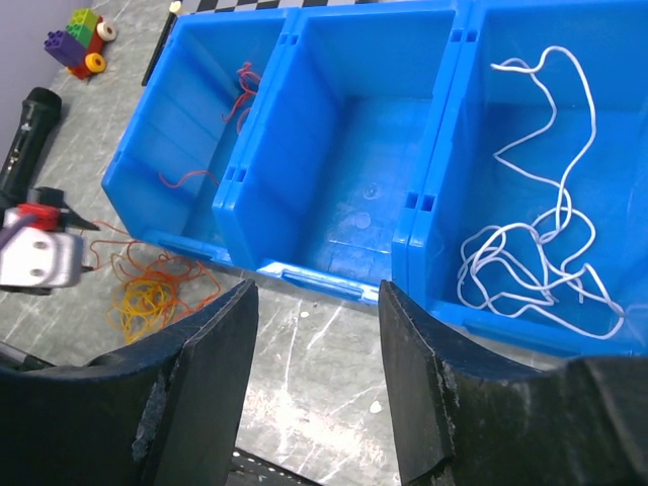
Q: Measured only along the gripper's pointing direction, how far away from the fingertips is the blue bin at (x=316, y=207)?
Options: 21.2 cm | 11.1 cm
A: 21.2 cm
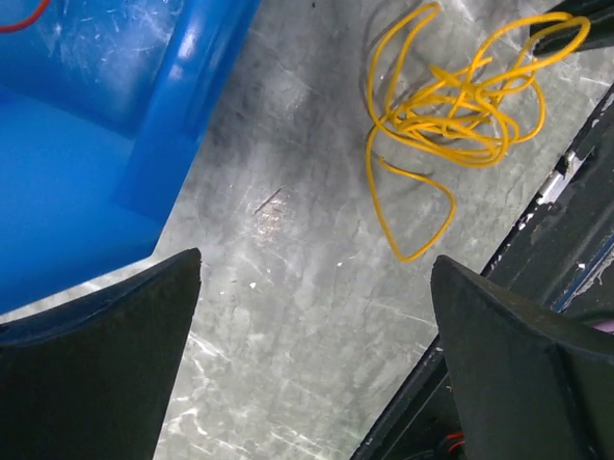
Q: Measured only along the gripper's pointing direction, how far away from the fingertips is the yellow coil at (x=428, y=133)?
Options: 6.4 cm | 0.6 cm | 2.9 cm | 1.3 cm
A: 6.4 cm
